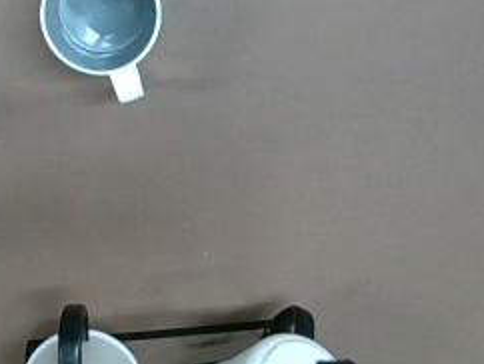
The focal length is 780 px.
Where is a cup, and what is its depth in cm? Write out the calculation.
Location: (101, 3)
Edges: (41, 8), (155, 38)
Size in the image = sqrt((155 - 41)**2 + (38 - 8)**2) = 118 px
Physical size ~ 8.7 cm
Distance from the camera = focal length * physical size / size in the image = 780 * 8.7 / 118 = 57.5 cm
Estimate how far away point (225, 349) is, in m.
0.663
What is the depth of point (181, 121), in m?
0.631
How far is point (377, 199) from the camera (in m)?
0.641
